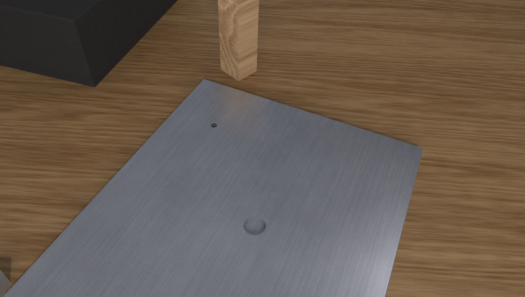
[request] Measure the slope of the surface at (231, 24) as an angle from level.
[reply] Around 90°
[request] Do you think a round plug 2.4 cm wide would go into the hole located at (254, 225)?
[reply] No
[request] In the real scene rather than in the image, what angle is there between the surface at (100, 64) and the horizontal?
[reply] Around 90°
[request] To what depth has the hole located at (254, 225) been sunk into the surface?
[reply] Around 0.5 cm
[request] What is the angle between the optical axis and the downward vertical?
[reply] Around 44°
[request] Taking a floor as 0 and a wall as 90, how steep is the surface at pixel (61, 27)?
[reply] Around 90°
